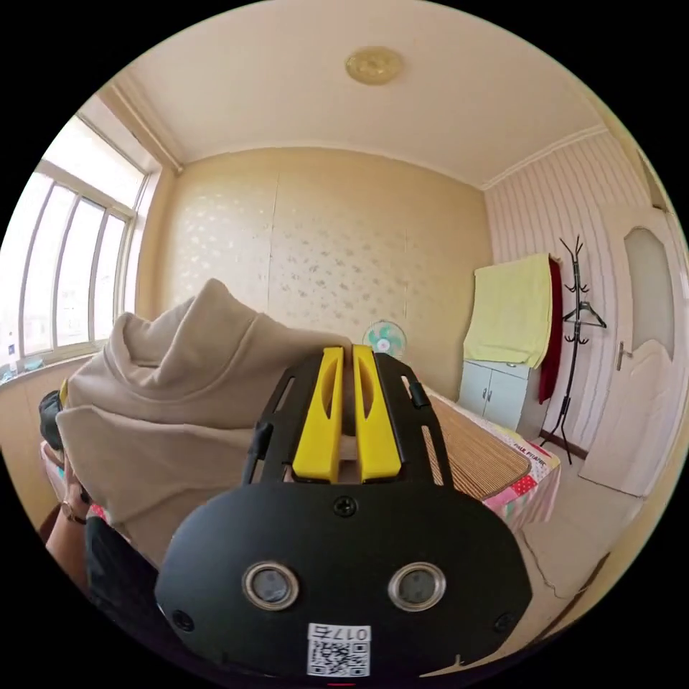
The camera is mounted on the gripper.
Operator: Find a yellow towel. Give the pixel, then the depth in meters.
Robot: (x=509, y=316), 1.70 m
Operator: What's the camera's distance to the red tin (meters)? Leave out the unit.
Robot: No red tin in this image
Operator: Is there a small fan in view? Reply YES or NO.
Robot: YES
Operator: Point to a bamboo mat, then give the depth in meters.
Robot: (x=466, y=445), 0.73 m
